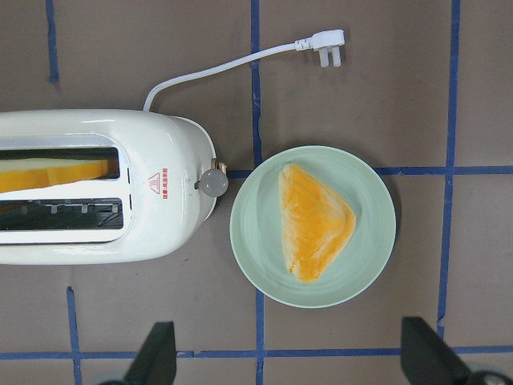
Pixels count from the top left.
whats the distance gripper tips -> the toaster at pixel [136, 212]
around 190 mm

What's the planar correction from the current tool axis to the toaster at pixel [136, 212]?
113 mm to the left; 28 mm up

